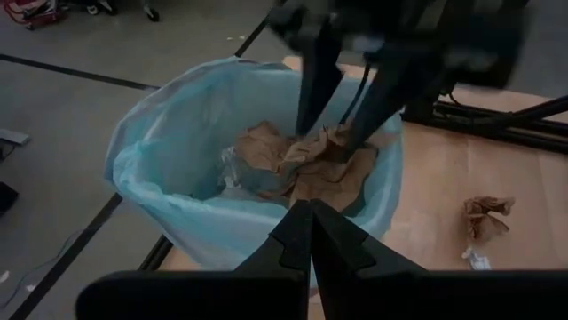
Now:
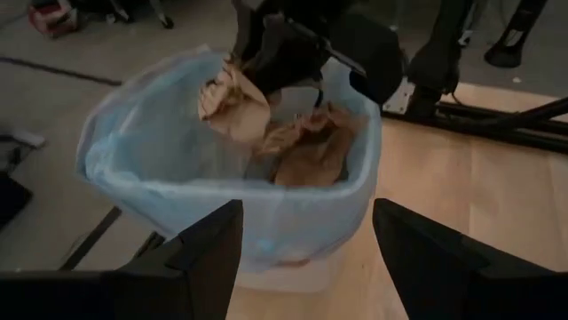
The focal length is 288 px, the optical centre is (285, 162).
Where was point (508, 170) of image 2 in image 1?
[502, 167]
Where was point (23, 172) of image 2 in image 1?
[7, 170]
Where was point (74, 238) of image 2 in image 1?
[65, 238]
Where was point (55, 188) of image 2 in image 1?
[42, 186]
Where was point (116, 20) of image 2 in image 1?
[98, 12]
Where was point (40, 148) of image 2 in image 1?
[24, 146]
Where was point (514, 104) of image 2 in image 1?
[507, 105]
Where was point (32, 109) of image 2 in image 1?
[13, 105]
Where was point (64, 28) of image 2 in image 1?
[43, 19]
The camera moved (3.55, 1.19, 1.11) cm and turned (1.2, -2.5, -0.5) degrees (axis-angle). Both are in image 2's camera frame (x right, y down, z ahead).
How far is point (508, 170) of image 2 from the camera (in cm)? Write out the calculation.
Match in image 1: (502, 167)
Lens distortion: small
Without the rotation = (502, 167) rotated by (-1.2, 2.5, 0.5) degrees = (522, 175)
Disparity in x = 522 - 508 = 14 px
Pixels from centre = 522 - 285 = 237 px
Depth = (focal length · move right - pixels from centre · move ahead) / disparity = (288 · 3.55 - 237 · 1.11) / 14 = (1022.4 - 263.07) / 14 = 759.33 / 14 = 54.2 cm
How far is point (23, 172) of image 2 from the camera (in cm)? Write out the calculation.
Match in image 1: (7, 170)
Lens distortion: small
Without the rotation = (7, 170) rotated by (-1.2, 2.5, 0.5) degrees = (30, 173)
Disparity in x = 30 - 23 = 7 px, too small to triangulate
Depth by eye ≈ 189.2 cm
